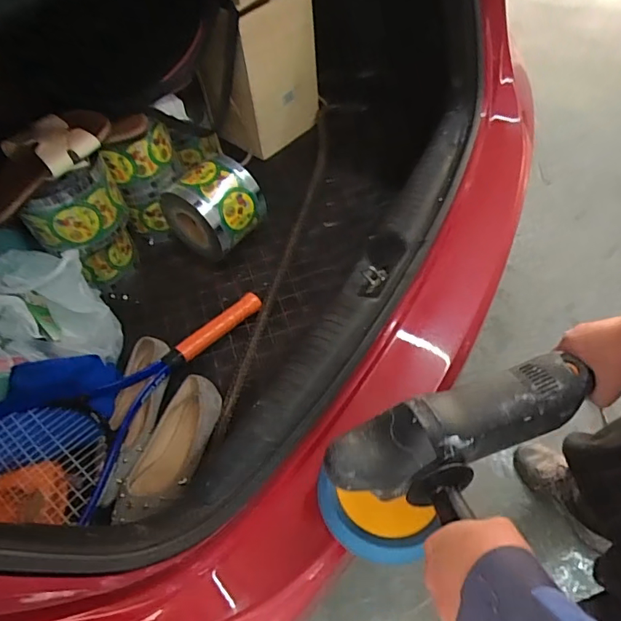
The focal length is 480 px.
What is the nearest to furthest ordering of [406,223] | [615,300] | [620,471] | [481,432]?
1. [481,432]
2. [620,471]
3. [406,223]
4. [615,300]

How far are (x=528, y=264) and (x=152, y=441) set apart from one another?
1196mm

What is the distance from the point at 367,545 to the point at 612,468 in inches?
11.49

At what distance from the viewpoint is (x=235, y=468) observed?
0.535 meters

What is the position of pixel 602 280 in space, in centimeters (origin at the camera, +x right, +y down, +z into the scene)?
(87.2, -9.1, 143.5)

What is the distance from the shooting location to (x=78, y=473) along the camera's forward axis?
2.149 feet

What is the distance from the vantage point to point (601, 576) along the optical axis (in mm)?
480

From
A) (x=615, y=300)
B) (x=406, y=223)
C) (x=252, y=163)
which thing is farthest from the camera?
(x=615, y=300)

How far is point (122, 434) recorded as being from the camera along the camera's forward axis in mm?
683

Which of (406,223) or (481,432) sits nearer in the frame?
(481,432)

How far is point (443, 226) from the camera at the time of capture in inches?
29.08

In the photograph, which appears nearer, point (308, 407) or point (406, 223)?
point (308, 407)

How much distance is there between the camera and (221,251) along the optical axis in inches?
36.50

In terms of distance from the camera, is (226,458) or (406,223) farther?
(406,223)

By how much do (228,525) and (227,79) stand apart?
908mm

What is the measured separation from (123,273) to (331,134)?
2.038 ft

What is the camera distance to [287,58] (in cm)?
102.8

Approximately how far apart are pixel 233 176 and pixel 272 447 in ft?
1.789

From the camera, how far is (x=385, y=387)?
2.480 ft

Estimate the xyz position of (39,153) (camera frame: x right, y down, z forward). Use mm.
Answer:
(-403, -233, 713)

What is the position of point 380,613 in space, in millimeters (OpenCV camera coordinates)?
(142, 619, 978)

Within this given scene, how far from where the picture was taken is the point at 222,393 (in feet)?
2.600

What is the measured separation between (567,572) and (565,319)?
66.0 centimetres
